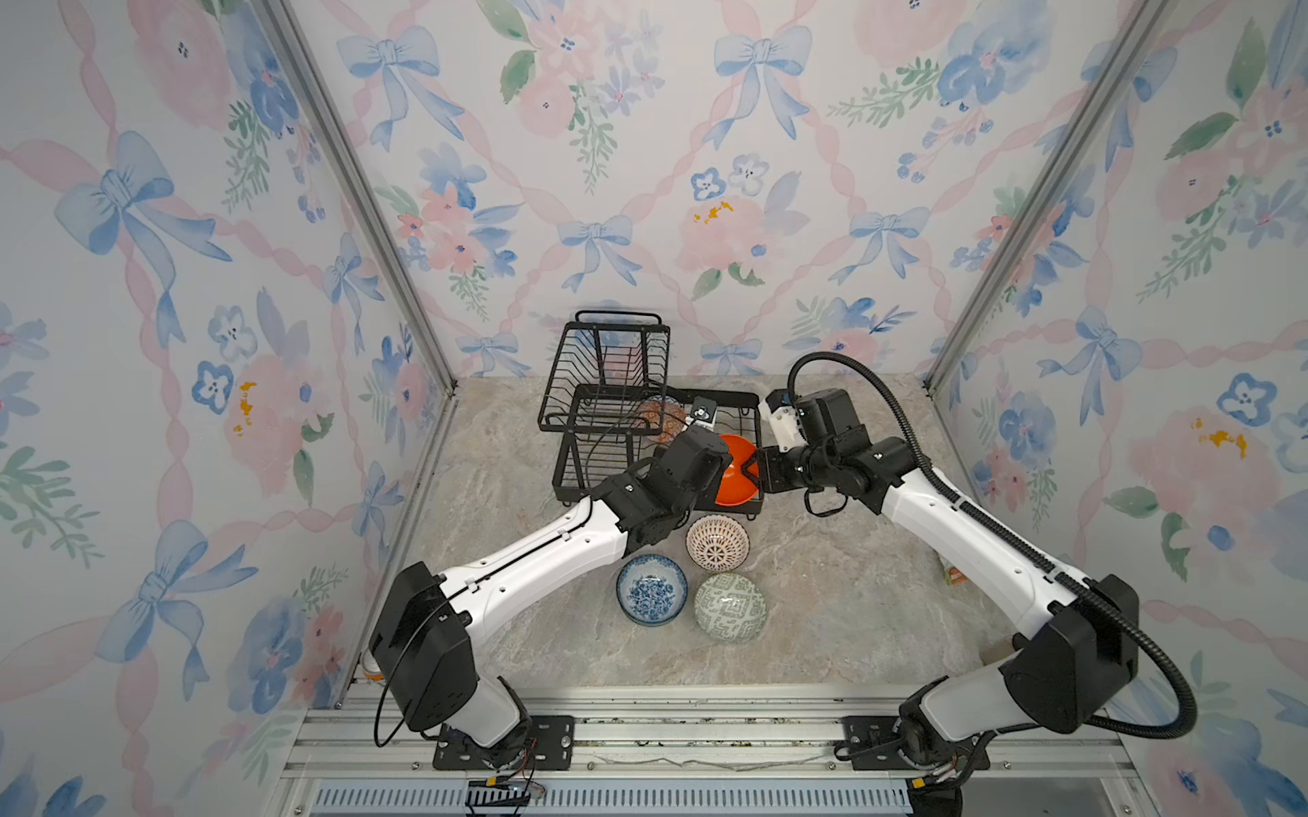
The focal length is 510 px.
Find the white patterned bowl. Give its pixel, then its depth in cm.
(714, 542), 94.8 cm
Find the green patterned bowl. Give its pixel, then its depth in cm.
(730, 608), 87.3 cm
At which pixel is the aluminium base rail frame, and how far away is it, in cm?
(637, 754), 74.8 cm
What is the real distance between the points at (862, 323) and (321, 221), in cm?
105.9
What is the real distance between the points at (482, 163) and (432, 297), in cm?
32.3
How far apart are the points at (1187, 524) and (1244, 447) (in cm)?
12.0
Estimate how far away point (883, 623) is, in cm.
87.2
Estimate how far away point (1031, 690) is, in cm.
45.7
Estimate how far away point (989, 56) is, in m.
0.766
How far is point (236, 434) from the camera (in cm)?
63.0
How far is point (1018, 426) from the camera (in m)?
0.985
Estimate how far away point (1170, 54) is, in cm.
69.3
